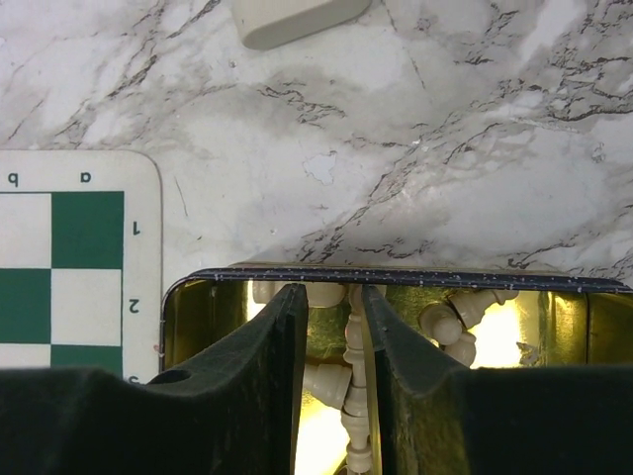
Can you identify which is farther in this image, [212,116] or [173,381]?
[212,116]

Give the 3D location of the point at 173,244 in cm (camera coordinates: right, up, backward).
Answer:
(-6.8, -0.4, -21.0)

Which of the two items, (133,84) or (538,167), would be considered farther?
(133,84)

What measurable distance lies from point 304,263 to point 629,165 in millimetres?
154

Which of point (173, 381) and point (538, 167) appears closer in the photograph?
point (173, 381)

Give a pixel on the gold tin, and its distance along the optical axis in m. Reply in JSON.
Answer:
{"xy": [608, 322], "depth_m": 0.163}

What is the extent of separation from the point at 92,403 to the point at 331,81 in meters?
0.188

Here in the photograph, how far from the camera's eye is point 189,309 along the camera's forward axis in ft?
0.554

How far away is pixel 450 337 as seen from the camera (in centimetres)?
16.9

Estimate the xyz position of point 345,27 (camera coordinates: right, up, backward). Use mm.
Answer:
(14, 97, -198)

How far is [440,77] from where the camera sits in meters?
0.193

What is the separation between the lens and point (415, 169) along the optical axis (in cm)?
19.4

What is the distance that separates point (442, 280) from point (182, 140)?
13.7 cm

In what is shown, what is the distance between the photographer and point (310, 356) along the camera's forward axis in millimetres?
189

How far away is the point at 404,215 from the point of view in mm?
195

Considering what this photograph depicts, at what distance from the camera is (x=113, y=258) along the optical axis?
213 millimetres

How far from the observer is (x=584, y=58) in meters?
0.184

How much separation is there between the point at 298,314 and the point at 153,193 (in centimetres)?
12.0
